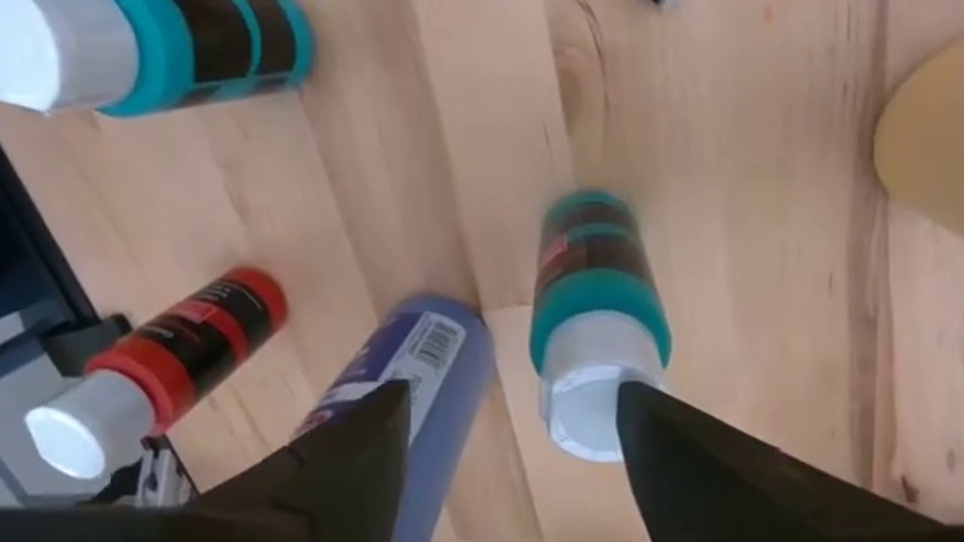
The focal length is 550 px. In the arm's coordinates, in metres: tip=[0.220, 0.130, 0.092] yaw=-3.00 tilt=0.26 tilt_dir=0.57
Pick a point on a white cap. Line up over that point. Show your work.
White cap: pixel (43, 51)
Spot straight below the gripper: (536, 372)
Offset right in the picture ≈ -0.099 m
Offset up in the picture ≈ 0.063 m
Picture right, in the arm's axes = (cos(yaw), sin(yaw)) = (cos(-3.00), sin(-3.00)) = (-0.990, -0.141)
Picture up, in the arm's axes = (-sin(yaw), cos(yaw)) = (0.141, -0.990)
Move = offset right · picture right + offset up · picture up = -0.099 · (-0.990, -0.141) + 0.063 · (0.141, -0.990) = (0.107, -0.048) m
New position = tip + move = (0.220, 0.130) + (0.107, -0.048) = (0.327, 0.082) m
Length of the move = √(0.107² + (-0.048)²) = 0.117 m
Lined up already (within 0.02 m)? 0.117 ≥ 0.02, so no
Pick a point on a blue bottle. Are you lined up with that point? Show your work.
Blue bottle: pixel (429, 347)
Spot straight below the gripper: (536, 372)
Offset right in the picture ≈ -0.042 m
Offset up in the picture ≈ -0.029 m (measured parallel to the ground, though from here the point appears above the landing spot)
Picture right, in the arm's axes = (cos(yaw), sin(yaw)) = (cos(-3.00), sin(-3.00)) = (-0.990, -0.141)
Picture up, in the arm's axes = (-sin(yaw), cos(yaw)) = (0.141, -0.990)
Move = offset right · picture right + offset up · picture up = -0.042 · (-0.990, -0.141) + (-0.029) · (0.141, -0.990) = (0.037, 0.035) m
New position = tip + move = (0.220, 0.130) + (0.037, 0.035) = (0.257, 0.165) m
Length of the move = √(0.037² + 0.035²) = 0.051 m
Lined up (within 0.02 m)? 0.051 ≥ 0.02, so no
